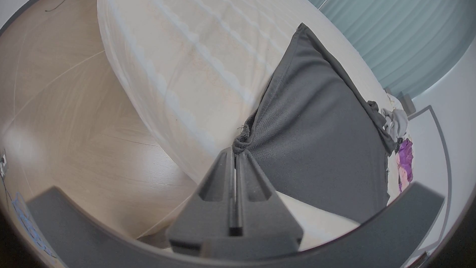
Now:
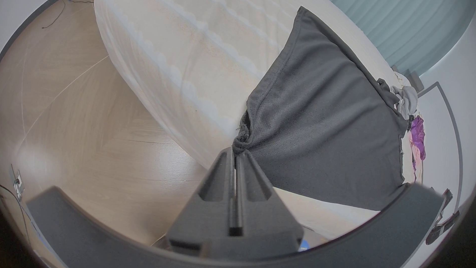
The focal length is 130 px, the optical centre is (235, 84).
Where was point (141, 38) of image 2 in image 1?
[134, 43]
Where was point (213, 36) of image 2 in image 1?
[202, 49]
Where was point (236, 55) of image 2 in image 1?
[222, 70]
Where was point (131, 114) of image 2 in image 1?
[120, 111]
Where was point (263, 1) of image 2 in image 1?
[259, 16]
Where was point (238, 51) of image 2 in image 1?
[224, 66]
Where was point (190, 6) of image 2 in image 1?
[186, 16]
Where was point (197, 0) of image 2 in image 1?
[193, 11]
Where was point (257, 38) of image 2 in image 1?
[246, 54]
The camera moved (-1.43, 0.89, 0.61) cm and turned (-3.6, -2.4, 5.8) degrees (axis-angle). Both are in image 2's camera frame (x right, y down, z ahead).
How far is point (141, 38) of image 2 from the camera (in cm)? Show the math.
Match in image 1: (134, 43)
Lens distortion: too large to triangulate
Estimated depth ≈ 14.7 cm
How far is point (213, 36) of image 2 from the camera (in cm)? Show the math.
Match in image 1: (202, 49)
Lens distortion: small
With the camera's turn undone = (202, 49) rotated by (3.6, 2.4, -5.8) degrees = (203, 44)
Disparity in x = 203 − 213 = -10 px
Pixels from centre = 203 − 235 = -32 px
Depth = (focal length × move right − pixels from centre × move ahead) / disparity = (130 × (-1.43) − (-32) × 0.61) / (-10) = (-185.9 − (-19.52)) / (-10) = -166.38 / (-10) = 16.6 cm
